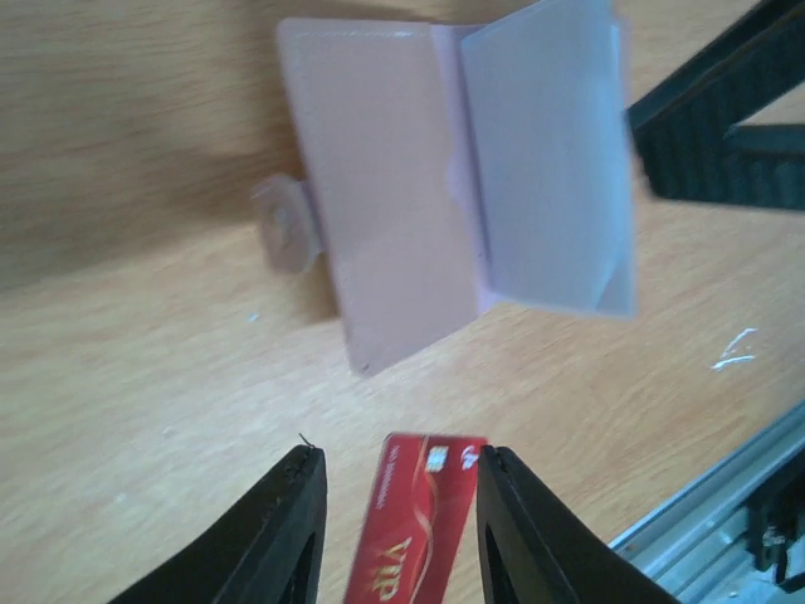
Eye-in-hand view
Gripper direction (vertical, image) to get away from the card holder at (466,150): down.
Horizontal side of the fingertips where the card holder at (466,150) appears: right
From the red VIP card at (423,491), the spot where the card holder at (466,150) is lies, in the camera's frame, 14 mm to the right, 137 mm up and 30 mm back.
